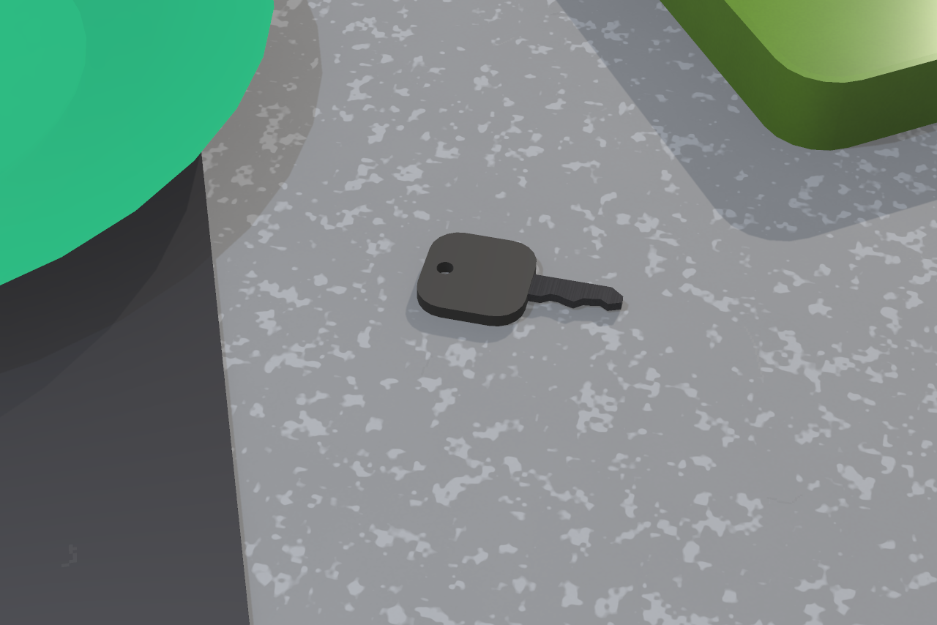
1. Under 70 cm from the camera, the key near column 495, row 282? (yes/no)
Yes.
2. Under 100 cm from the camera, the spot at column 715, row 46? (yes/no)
Yes.
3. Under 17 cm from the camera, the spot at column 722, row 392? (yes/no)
No.
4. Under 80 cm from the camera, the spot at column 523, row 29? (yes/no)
Yes.
